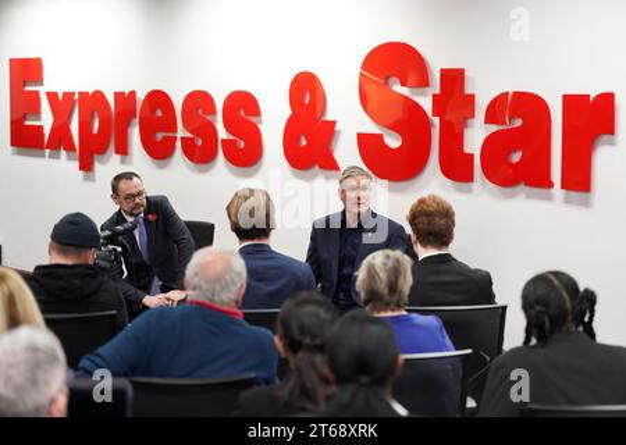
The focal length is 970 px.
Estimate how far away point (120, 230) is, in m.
5.566
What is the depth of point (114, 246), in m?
5.438
